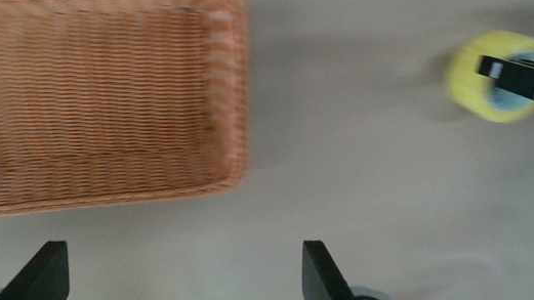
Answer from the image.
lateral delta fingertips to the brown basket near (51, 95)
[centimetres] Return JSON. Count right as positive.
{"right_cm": -17.2}

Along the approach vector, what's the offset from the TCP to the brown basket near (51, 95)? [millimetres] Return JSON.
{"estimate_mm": 291}

